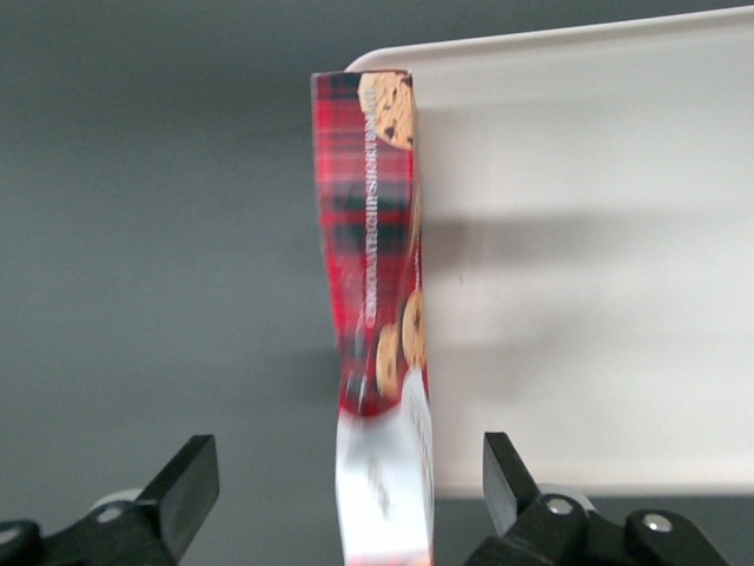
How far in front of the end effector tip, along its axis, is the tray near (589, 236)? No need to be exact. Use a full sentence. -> The gripper's remaining advance to be level with the tray near (589, 236) is 9 centimetres.
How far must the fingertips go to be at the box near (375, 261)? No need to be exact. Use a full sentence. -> Right now, the box near (375, 261) is 6 centimetres from the gripper tips.
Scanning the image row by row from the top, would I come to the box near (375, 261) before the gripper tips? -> Yes.
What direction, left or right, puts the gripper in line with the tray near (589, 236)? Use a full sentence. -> In this image, the tray near (589, 236) sits on the gripper's right.
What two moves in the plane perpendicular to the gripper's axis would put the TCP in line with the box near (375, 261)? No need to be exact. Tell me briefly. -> Go 1 centimetre to the right and 6 centimetres up.
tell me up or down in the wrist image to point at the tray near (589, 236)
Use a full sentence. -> Aiming the end effector at the tray near (589, 236) requires, in the camera image, a move up.
